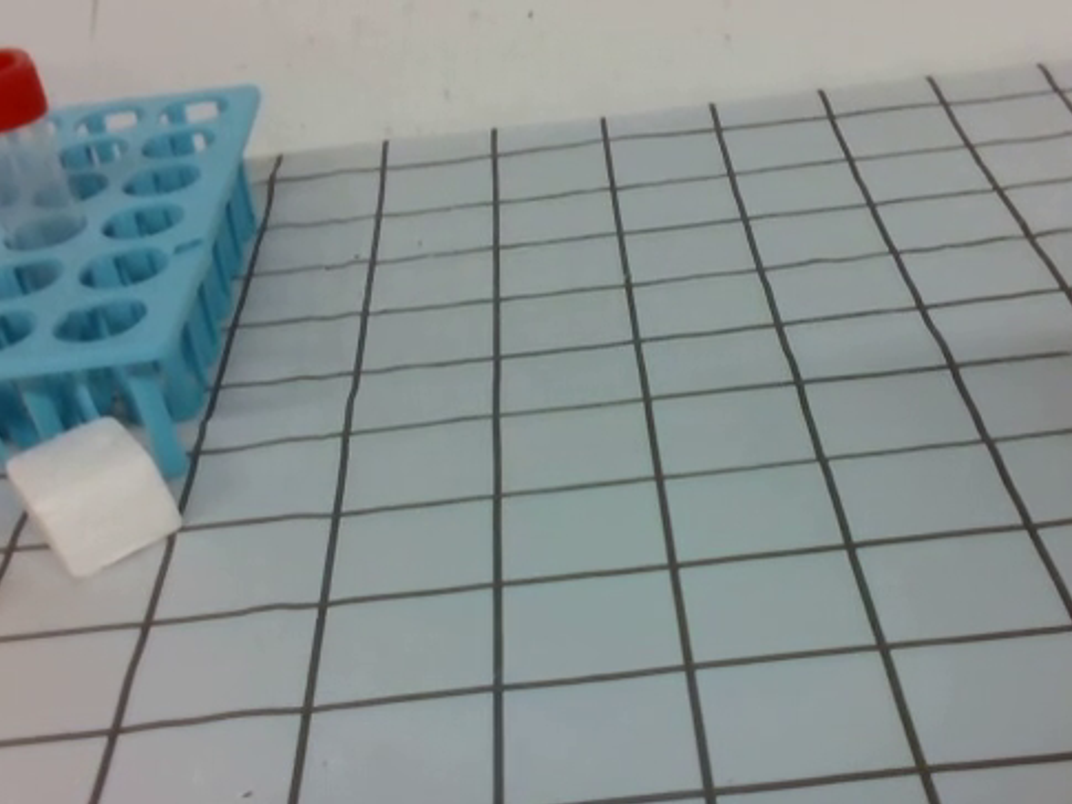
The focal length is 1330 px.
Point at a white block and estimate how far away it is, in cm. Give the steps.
Location: (87, 484)
Endpoints: (64, 434), (125, 554)
Size in the image = √((125 − 64)² + (554 − 434)²) = 135 px
Actual size ≈ 3.8 cm
Distance from the camera = focal length × actual size ÷ size in the image = 1330 × 3.8 ÷ 135 = 37.4 cm
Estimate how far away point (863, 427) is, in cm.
41.3
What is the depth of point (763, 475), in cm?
39.8
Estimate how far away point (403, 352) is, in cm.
46.7
